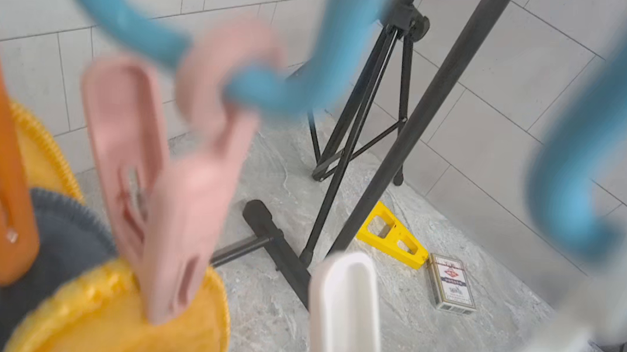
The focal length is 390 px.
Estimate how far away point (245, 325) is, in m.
0.487
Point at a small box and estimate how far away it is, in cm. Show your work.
Position in the image: (453, 296)
Opposite edges: (444, 256), (457, 312)
Size in pixels = √((457 − 444)² + (312 − 256)²) = 57 px
Actual size ≈ 9.0 cm
Distance from the camera = focal length × actual size ÷ size in pixels = 390 × 9.0 ÷ 57 = 61.6 cm
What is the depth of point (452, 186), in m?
0.779
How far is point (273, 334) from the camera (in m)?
0.490
